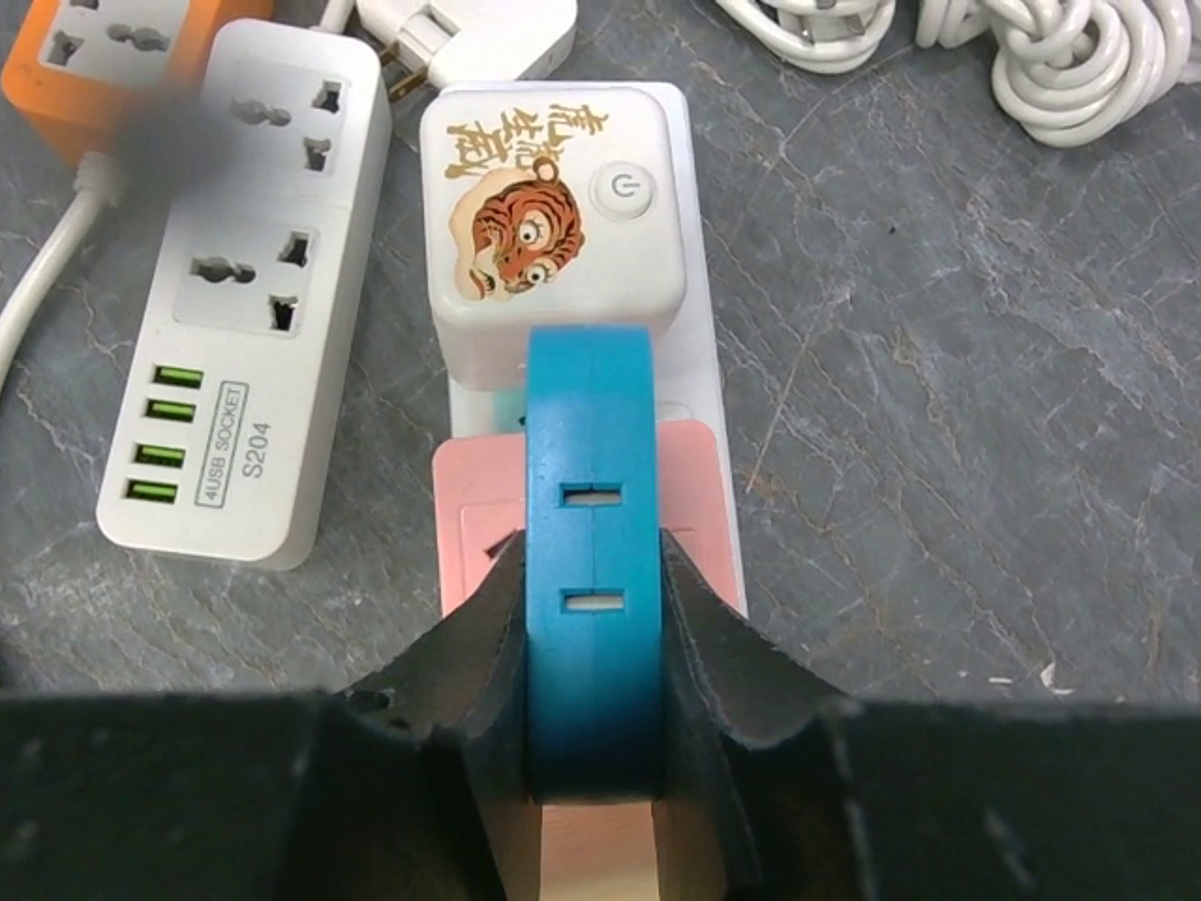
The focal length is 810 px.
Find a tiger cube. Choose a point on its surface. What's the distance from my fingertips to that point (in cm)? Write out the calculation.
Where the fingertips would meet: at (599, 547), depth ≈ 14.9 cm
Tiger cube: at (552, 216), depth ≈ 17.6 cm
Forward = object depth − fingertip depth = 17.6 − 14.9 = 2.7 cm
Right of the fingertips ≈ -1.0 cm
Down from the fingertips ≈ -6.8 cm
Total distance = √(forward² + right² + down²) = √(2.7² + (-1.0)² + (-6.8)²) = 7.4 cm
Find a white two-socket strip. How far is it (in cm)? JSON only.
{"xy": [243, 351], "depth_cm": 21.9}
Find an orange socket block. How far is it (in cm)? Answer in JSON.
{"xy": [70, 89], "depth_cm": 22.6}
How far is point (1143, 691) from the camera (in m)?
0.268
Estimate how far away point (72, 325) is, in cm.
24.3
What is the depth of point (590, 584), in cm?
9.8
